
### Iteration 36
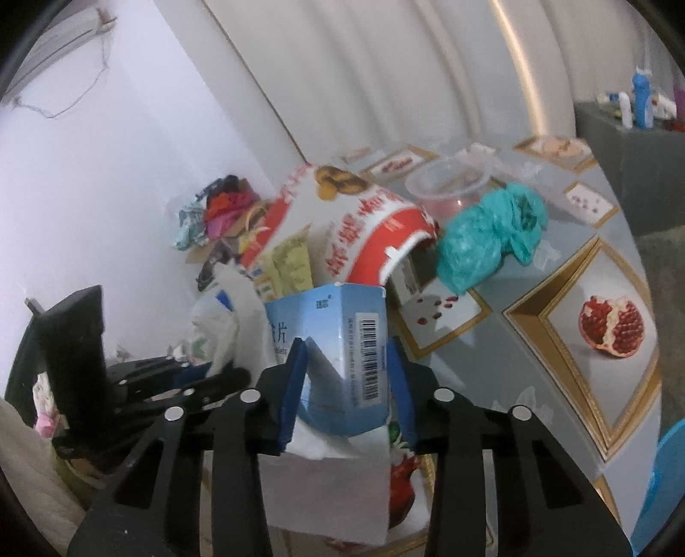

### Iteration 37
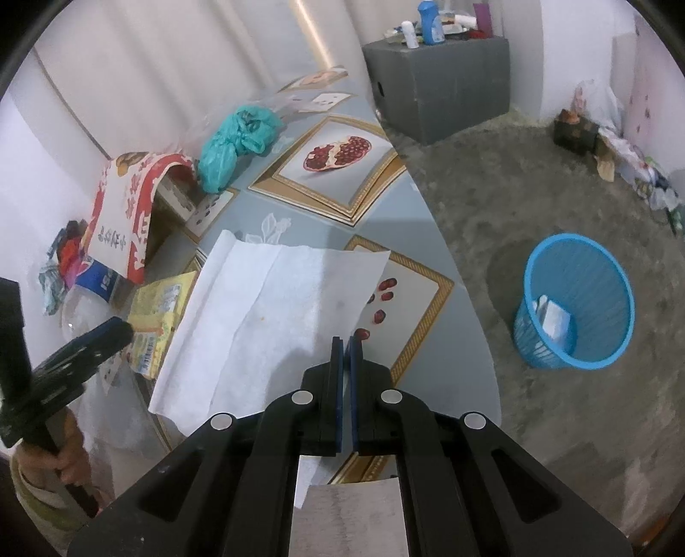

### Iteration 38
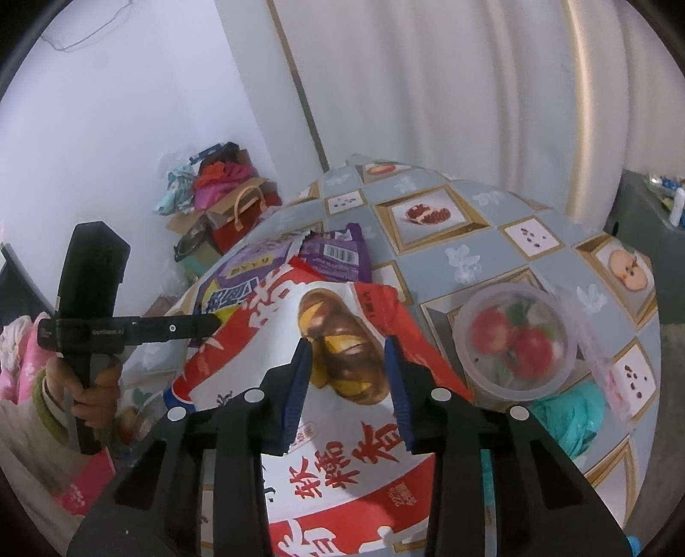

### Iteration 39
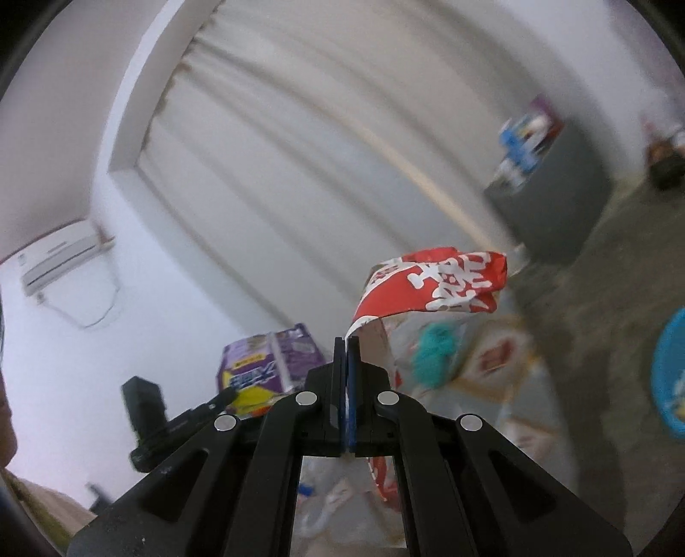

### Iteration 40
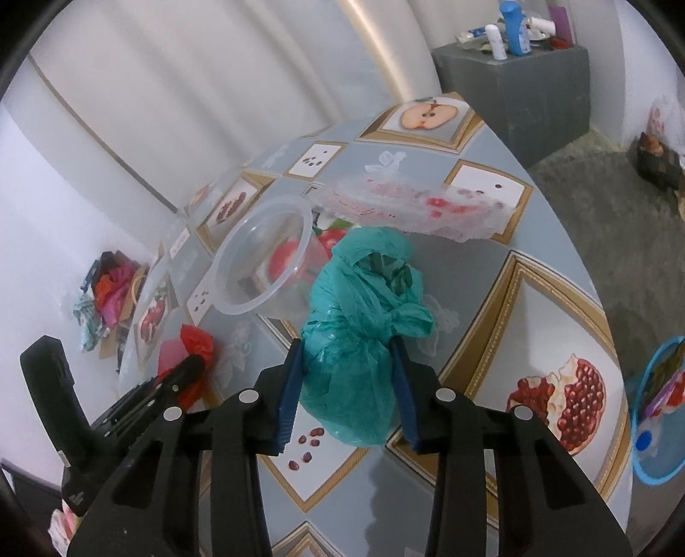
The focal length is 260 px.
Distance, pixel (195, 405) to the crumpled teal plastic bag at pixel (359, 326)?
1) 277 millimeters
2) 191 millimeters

2

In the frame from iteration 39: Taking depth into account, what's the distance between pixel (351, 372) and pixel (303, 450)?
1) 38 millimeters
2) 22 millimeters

1

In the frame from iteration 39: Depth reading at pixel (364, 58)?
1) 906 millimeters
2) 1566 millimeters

1

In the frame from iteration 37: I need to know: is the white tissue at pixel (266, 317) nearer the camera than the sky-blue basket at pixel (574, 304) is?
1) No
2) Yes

2

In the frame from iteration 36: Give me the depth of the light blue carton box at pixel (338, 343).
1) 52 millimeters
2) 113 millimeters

2

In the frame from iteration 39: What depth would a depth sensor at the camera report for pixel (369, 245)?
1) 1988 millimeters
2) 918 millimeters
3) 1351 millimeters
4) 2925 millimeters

3

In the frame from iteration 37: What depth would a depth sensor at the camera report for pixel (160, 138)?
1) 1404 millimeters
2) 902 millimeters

2

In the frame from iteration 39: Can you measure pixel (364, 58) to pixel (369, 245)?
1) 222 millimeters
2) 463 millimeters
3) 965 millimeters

3

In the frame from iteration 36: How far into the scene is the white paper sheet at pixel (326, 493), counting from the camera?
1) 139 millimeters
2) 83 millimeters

1

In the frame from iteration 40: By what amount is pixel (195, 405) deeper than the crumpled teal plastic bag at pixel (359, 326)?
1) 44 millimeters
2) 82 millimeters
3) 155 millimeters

2

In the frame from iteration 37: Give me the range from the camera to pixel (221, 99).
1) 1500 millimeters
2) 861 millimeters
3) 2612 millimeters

2

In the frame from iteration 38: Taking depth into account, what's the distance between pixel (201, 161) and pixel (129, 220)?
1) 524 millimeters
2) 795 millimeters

1

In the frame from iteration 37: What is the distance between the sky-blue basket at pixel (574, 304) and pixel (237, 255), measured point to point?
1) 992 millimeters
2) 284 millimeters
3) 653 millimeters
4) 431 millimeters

3

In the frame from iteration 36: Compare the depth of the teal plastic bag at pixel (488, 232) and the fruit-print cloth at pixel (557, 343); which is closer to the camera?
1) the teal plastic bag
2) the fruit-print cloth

2

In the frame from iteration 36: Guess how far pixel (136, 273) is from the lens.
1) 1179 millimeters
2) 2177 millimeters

1

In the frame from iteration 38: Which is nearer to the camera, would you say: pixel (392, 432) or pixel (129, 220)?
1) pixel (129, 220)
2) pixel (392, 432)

2

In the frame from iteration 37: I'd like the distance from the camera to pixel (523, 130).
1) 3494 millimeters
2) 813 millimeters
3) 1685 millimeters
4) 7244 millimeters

2

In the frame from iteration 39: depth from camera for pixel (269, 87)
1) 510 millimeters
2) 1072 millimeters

2

